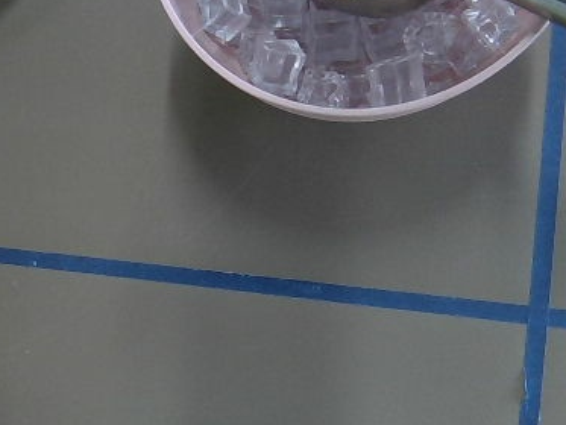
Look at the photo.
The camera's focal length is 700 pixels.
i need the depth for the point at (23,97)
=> approximately 0.430 meters
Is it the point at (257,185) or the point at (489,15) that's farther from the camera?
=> the point at (257,185)
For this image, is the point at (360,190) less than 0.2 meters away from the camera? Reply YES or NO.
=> NO
